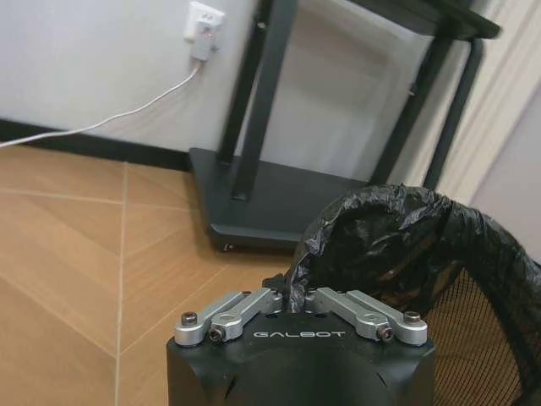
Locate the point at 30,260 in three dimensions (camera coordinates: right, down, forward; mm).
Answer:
(-370, 79, 506)

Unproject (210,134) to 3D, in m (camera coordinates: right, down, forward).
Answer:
(-0.178, -0.212, 0.964)

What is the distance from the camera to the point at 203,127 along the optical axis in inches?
37.27

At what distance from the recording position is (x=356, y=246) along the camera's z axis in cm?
23.1

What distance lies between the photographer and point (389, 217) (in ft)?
0.736

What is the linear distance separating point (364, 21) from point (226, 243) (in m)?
0.778

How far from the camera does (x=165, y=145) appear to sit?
3.070 ft

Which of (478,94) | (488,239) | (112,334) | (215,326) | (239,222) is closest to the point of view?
(215,326)

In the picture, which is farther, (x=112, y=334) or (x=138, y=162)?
(x=138, y=162)

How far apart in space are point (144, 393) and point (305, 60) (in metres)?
0.891

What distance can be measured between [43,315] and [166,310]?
0.517 ft

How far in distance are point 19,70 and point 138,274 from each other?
1.903ft

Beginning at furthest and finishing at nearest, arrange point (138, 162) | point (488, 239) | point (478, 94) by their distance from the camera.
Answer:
point (478, 94) → point (138, 162) → point (488, 239)

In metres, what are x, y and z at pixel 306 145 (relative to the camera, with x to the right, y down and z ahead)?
(0.114, -0.207, 1.091)

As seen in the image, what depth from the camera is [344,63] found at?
39.26 inches

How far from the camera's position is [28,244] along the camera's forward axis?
0.533m

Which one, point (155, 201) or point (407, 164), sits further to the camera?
point (407, 164)

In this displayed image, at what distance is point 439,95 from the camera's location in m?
1.013

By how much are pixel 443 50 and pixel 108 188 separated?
3.130 ft

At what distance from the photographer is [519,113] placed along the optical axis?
3.743 ft

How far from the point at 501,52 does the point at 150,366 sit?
1.216m

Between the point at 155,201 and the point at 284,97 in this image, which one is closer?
the point at 155,201

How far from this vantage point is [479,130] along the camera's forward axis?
1.111 m
